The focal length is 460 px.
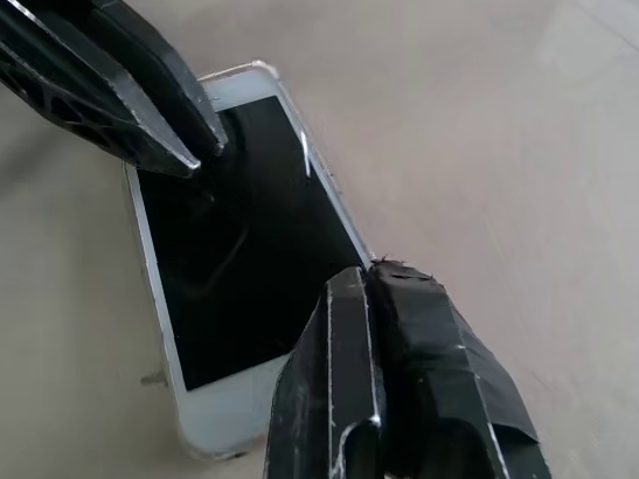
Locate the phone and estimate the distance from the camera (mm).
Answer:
(229, 244), 127 mm

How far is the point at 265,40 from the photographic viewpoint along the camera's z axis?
0.605 feet

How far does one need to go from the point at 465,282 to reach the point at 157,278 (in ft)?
0.280

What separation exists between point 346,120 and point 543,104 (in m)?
0.073

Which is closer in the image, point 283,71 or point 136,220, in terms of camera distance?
point 136,220

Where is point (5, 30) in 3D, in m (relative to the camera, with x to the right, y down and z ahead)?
(-0.080, -0.053, 0.117)

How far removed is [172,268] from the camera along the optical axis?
0.406ft

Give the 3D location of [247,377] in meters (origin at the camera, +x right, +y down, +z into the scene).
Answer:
(-0.017, 0.032, 0.108)

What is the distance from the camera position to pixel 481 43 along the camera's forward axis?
184mm

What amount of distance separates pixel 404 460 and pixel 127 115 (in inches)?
4.28

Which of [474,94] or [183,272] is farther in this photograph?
[474,94]

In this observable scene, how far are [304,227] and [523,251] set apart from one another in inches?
2.58

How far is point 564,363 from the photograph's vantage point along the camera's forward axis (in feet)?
0.392

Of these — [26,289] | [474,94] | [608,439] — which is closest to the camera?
[608,439]

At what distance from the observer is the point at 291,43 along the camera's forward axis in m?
0.183

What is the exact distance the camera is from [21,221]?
14.3 cm

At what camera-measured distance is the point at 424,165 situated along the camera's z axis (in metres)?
0.153

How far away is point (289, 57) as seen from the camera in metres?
0.179
